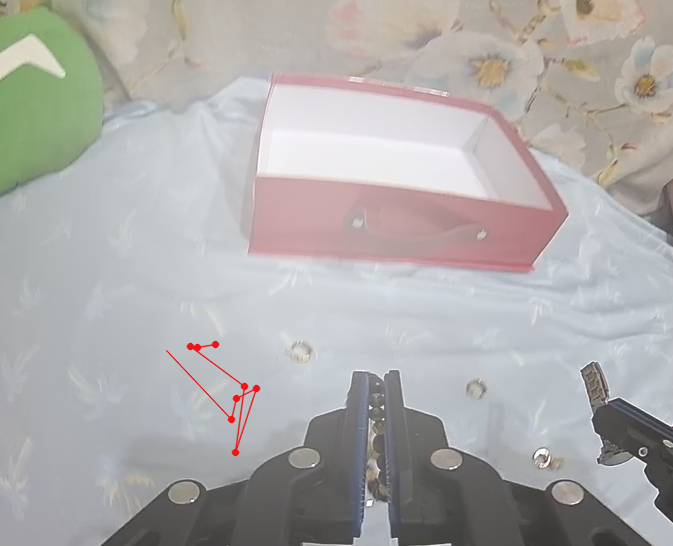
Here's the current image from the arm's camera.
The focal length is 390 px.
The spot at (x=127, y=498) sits 18.9 cm from the camera.
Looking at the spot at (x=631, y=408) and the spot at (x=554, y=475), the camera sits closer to the spot at (x=631, y=408).
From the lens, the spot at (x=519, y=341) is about 34.8 cm away.
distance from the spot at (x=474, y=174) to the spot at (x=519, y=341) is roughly 28.6 cm
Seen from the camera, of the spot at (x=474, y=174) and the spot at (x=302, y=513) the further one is the spot at (x=474, y=174).
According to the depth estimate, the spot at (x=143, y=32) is 44.8 cm from the camera.
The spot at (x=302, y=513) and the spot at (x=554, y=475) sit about 27.5 cm from each other.
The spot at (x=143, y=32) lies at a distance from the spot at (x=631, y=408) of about 68.6 cm.
